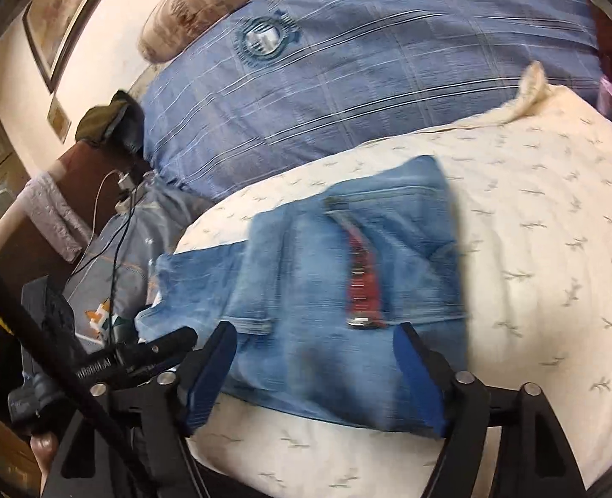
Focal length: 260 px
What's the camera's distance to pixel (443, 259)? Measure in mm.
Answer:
162 millimetres
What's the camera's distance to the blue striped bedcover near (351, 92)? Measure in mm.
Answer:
399 millimetres
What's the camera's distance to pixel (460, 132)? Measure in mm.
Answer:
307 millimetres
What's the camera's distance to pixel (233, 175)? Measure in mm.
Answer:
573 millimetres
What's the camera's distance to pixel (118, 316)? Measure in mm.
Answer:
406 millimetres
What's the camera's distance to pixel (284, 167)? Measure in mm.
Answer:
518 millimetres
